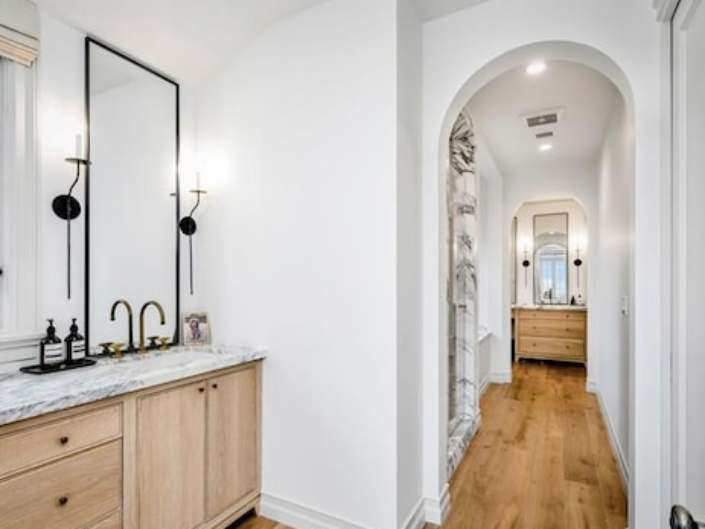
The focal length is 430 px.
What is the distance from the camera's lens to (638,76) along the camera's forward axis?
1896 millimetres

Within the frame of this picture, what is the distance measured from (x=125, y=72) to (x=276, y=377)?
1.90 metres

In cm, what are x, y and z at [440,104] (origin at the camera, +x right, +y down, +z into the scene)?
(48, -87, 235)

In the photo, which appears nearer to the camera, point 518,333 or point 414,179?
point 414,179

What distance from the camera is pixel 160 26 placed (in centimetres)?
229

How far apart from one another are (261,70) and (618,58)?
1.80 metres

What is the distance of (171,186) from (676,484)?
9.49 ft

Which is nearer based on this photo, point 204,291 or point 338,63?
point 338,63

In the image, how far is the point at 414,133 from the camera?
7.46 feet

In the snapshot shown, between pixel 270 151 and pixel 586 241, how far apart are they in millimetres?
5390

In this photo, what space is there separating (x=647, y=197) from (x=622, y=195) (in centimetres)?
108

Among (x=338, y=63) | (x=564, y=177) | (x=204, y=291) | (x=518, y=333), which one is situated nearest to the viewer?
(x=338, y=63)

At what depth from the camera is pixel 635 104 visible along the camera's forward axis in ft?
6.26

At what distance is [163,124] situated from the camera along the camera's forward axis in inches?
102

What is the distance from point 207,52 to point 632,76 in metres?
2.22

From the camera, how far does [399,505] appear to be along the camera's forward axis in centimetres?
197

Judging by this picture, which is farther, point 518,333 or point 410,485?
point 518,333

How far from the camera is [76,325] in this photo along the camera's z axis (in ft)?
6.71

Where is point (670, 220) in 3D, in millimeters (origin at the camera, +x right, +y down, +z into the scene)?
(1314, -180, 1803)

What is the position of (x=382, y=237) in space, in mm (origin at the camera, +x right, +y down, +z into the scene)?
(142, -127, 2025)

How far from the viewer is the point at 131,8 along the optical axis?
214 cm

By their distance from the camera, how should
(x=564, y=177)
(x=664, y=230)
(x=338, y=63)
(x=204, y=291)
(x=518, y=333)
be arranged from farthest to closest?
(x=518, y=333) > (x=564, y=177) > (x=204, y=291) > (x=338, y=63) > (x=664, y=230)

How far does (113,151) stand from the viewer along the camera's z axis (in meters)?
2.30
